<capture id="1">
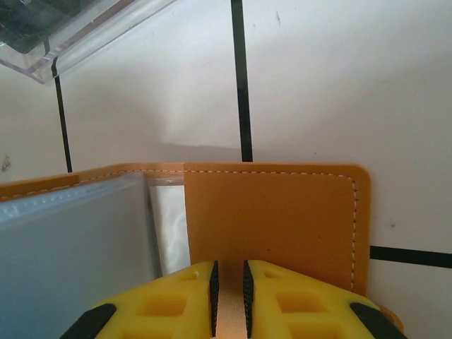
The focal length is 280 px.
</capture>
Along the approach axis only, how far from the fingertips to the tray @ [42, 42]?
around 7.6 centimeters
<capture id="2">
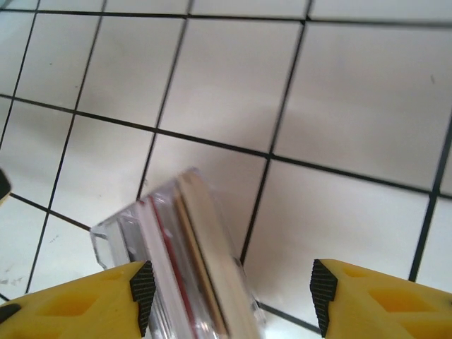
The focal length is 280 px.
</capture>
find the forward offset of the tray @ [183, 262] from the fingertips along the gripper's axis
around 3.4 centimeters
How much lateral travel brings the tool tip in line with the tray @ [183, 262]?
left by 2.3 centimeters
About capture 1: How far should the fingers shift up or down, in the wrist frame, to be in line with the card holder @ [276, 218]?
up by 1.9 centimeters
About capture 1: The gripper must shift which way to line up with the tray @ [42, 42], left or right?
left
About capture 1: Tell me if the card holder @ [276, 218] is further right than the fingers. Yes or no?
yes
